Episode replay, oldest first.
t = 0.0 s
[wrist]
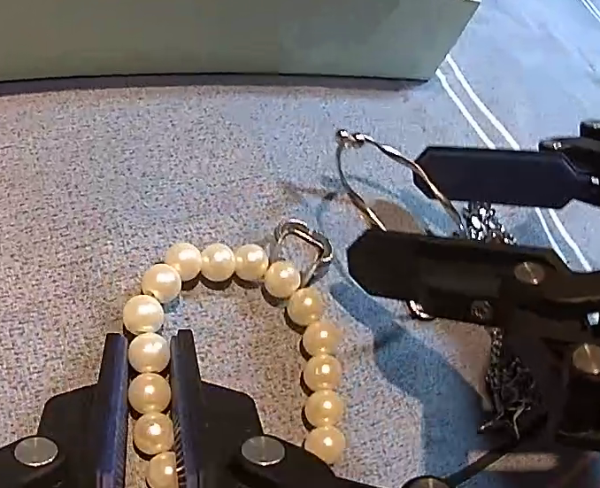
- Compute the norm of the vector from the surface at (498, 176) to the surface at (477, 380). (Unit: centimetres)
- Somewhere around 6.4cm.
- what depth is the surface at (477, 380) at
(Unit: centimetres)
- Maybe 16.2cm.
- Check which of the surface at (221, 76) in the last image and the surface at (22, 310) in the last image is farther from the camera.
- The surface at (221, 76) in the last image, I'd say.
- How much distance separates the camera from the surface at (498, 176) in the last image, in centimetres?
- Looks like 16.9cm.
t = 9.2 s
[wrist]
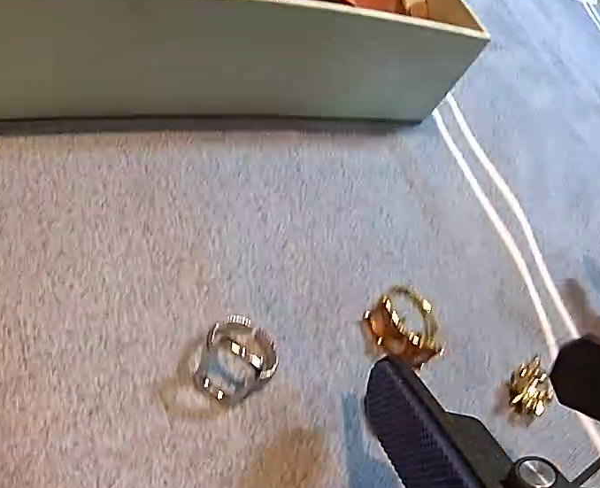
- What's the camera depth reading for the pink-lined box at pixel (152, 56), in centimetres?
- It's about 13.8cm away.
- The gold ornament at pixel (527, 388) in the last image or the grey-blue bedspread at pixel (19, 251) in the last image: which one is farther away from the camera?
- The gold ornament is farther.
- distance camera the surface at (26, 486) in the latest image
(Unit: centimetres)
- Maybe 9.6cm.
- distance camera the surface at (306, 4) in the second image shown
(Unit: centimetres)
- Maybe 14.1cm.
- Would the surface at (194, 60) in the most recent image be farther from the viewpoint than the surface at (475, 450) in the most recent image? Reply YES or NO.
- YES
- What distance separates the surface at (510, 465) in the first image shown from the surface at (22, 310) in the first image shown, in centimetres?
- It comes to 14.5cm.
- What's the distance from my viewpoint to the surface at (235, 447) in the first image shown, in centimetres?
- It's 8.6cm away.
